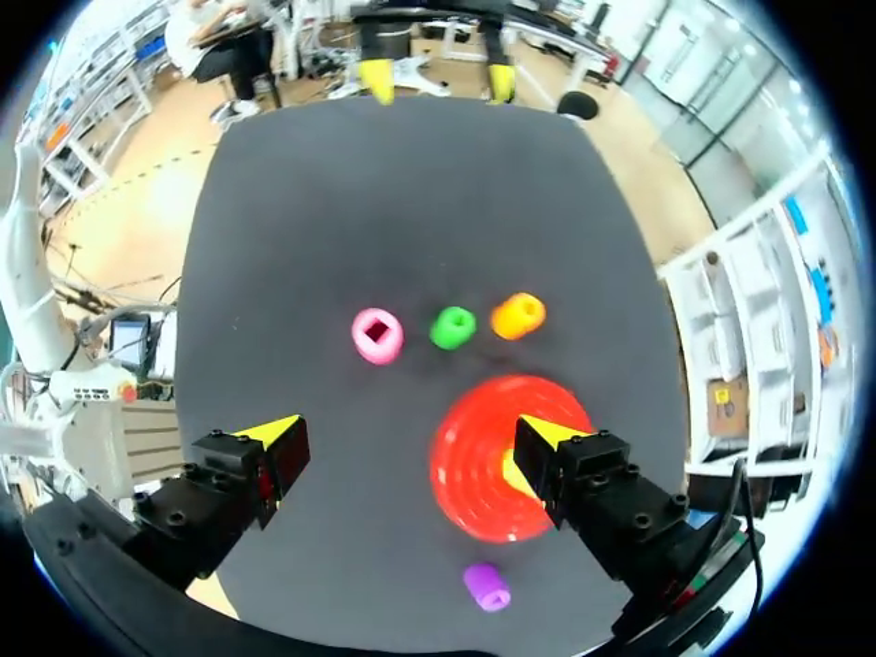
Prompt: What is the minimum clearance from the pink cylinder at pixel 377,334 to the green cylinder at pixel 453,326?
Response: 1.0 in.

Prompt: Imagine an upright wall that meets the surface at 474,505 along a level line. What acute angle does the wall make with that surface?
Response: 88 degrees.

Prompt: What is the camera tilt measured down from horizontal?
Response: 74 degrees.

